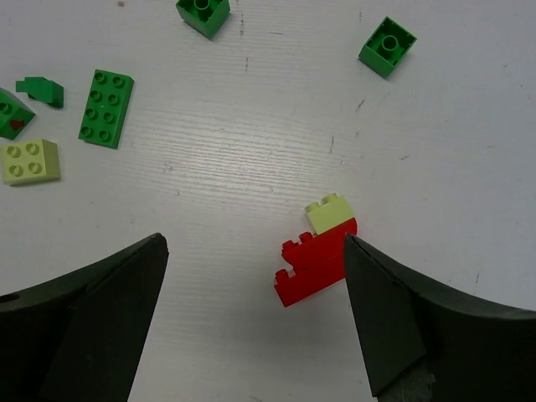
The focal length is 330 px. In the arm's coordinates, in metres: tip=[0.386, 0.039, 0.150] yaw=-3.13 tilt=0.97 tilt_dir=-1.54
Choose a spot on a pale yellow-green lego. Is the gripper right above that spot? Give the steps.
Pale yellow-green lego: pixel (28, 161)
Where the gripper would land: (265, 237)
Offset right in the image ~ -0.196 m
Offset up in the image ~ 0.061 m
Image right, in the arm's axes = (cos(yaw), sin(yaw)) = (cos(-3.13), sin(-3.13)) = (-1.000, -0.012)
Image up, in the arm's axes = (-sin(yaw), cos(yaw)) = (0.012, -1.000)
Move = offset right * image right + offset up * image up = -0.196 * (-1.000, -0.012) + 0.061 * (0.012, -1.000) = (0.197, -0.059) m
Target = tip + move = (0.386, 0.039) + (0.197, -0.059) = (0.583, -0.020) m
Length of the move = sqrt(0.197**2 + (-0.059)**2) = 0.206 m
Lined up (within 0.02 m)? 0.206 >= 0.02, so no
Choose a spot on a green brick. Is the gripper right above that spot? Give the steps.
Green brick: pixel (205, 16)
Where the gripper would land: (265, 237)
Offset right in the image ~ -0.051 m
Offset up in the image ~ 0.186 m
Image right, in the arm's axes = (cos(yaw), sin(yaw)) = (cos(-3.13), sin(-3.13)) = (-1.000, -0.012)
Image up, in the arm's axes = (-sin(yaw), cos(yaw)) = (0.012, -1.000)
Move = offset right * image right + offset up * image up = -0.051 * (-1.000, -0.012) + 0.186 * (0.012, -1.000) = (0.053, -0.185) m
Target = tip + move = (0.386, 0.039) + (0.053, -0.185) = (0.439, -0.146) m
Length of the move = sqrt(0.053**2 + (-0.185)**2) = 0.192 m
Lined up (within 0.02 m)? 0.192 >= 0.02, so no
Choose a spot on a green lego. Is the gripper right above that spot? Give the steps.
Green lego: pixel (383, 50)
Where the gripper would land: (265, 237)
Offset right in the image ~ 0.099 m
Offset up in the image ~ 0.156 m
Image right, in the arm's axes = (cos(yaw), sin(yaw)) = (cos(-3.13), sin(-3.13)) = (-1.000, -0.012)
Image up, in the arm's axes = (-sin(yaw), cos(yaw)) = (0.012, -1.000)
Move = offset right * image right + offset up * image up = 0.099 * (-1.000, -0.012) + 0.156 * (0.012, -1.000) = (-0.097, -0.157) m
Target = tip + move = (0.386, 0.039) + (-0.097, -0.157) = (0.289, -0.118) m
Length of the move = sqrt((-0.097)**2 + (-0.157)**2) = 0.185 m
Lined up (within 0.02 m)? 0.185 >= 0.02, so no
